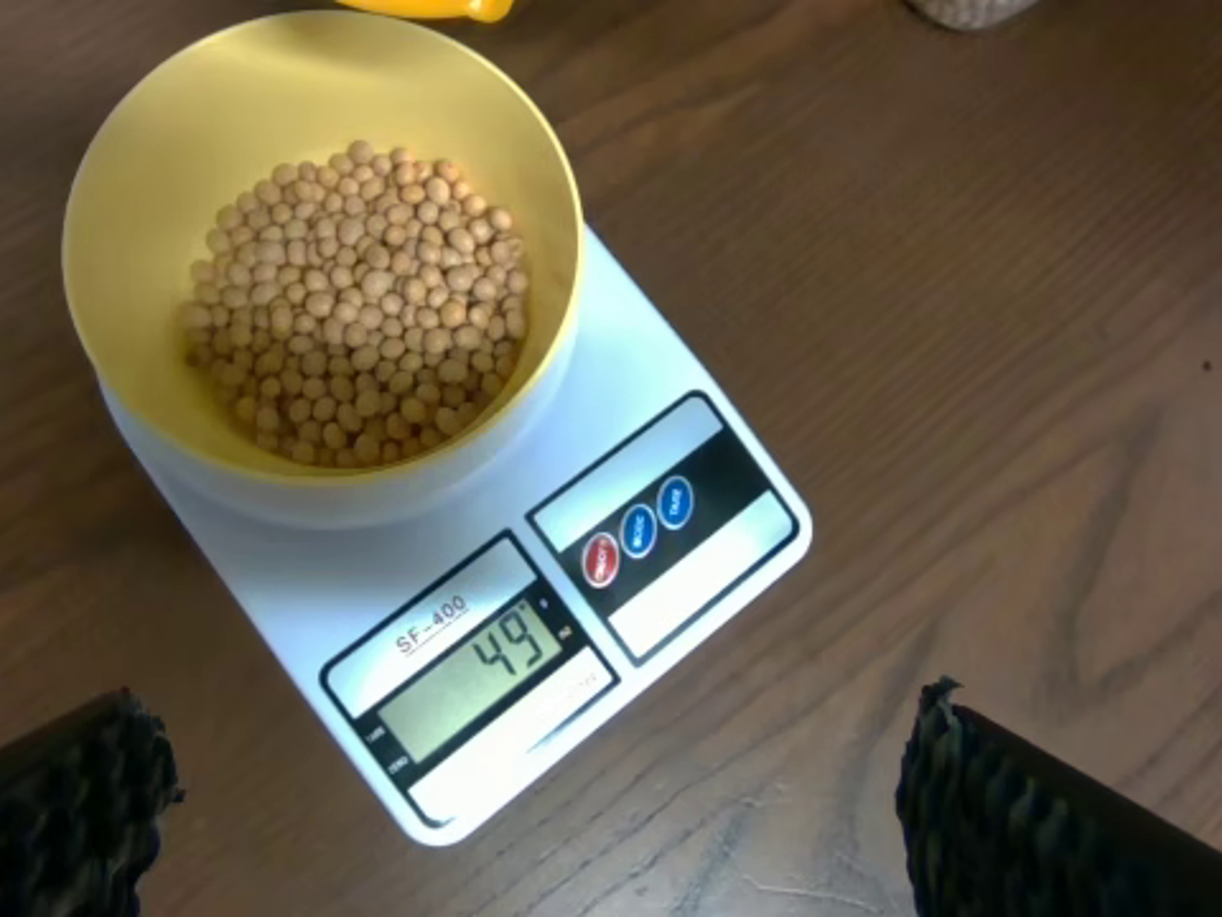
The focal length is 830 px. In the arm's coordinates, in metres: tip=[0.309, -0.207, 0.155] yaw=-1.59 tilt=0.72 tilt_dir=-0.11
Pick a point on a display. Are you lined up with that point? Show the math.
Display: at (490, 668)
Where the gripper would land, going straight down: (498, 710)
Error right in the image ≈ -0.003 m
Error up in the image ≈ 0.012 m
Image right, in the arm's axes = (cos(yaw), sin(yaw)) = (cos(-1.59), sin(-1.59)) = (-0.019, -1.000)
Image up, in the arm's axes = (-sin(yaw), cos(yaw)) = (1.000, -0.019)
Move = error right × image right + error up × image up = -0.003 × (-0.019, -1.000) + 0.012 × (1.000, -0.019) = (0.012, 0.003) m
New position = tip + move = (0.309, -0.207) + (0.012, 0.003) = (0.321, -0.204) m
Distance to move = √(0.012² + 0.003²) = 0.012 m
Lined up (within 0.02 m)? 0.012 < 0.02, so yes
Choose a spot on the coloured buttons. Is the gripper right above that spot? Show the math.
Coloured buttons: at (640, 533)
Where the gripper would land, going straight down: (498, 710)
Error right in the image ≈ 0.040 m
Error up in the image ≈ 0.051 m
Image right, in the arm's axes = (cos(yaw), sin(yaw)) = (cos(-1.59), sin(-1.59)) = (-0.019, -1.000)
Image up, in the arm's axes = (-sin(yaw), cos(yaw)) = (1.000, -0.019)
Move = error right × image right + error up × image up = 0.040 × (-0.019, -1.000) + 0.051 × (1.000, -0.019) = (0.050, -0.041) m
New position = tip + move = (0.309, -0.207) + (0.050, -0.041) = (0.359, -0.248) m
Distance to move = √(0.050² + (-0.041)²) = 0.065 m
Lined up (within 0.02 m)? 0.065 ≥ 0.02, so no
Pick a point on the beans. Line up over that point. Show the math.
Beans: at (362, 306)
Where the gripper would land, going straight down: (498, 710)
Error right in the image ≈ -0.040 m
Error up in the image ≈ 0.105 m
Image right, in the arm's axes = (cos(yaw), sin(yaw)) = (cos(-1.59), sin(-1.59)) = (-0.019, -1.000)
Image up, in the arm's axes = (-sin(yaw), cos(yaw)) = (1.000, -0.019)
Move = error right × image right + error up × image up = -0.040 × (-0.019, -1.000) + 0.105 × (1.000, -0.019) = (0.106, 0.038) m
New position = tip + move = (0.309, -0.207) + (0.106, 0.038) = (0.415, -0.169) m
Distance to move = √(0.106² + 0.038²) = 0.113 m
Already lined up (within 0.02 m)? 0.113 ≥ 0.02, so no
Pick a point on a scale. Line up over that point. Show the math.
Scale: at (716, 599)
Where the gripper would land, going straight down: (498, 710)
Error right in the image ≈ 0.064 m
Error up in the image ≈ 0.032 m
Image right, in the arm's axes = (cos(yaw), sin(yaw)) = (cos(-1.59), sin(-1.59)) = (-0.019, -1.000)
Image up, in the arm's axes = (-sin(yaw), cos(yaw)) = (1.000, -0.019)
Move = error right × image right + error up × image up = 0.064 × (-0.019, -1.000) + 0.032 × (1.000, -0.019) = (0.031, -0.065) m
New position = tip + move = (0.309, -0.207) + (0.031, -0.065) = (0.340, -0.272) m
Distance to move = √(0.031² + (-0.065)²) = 0.072 m
Already lined up (within 0.02 m)? 0.072 ≥ 0.02, so no
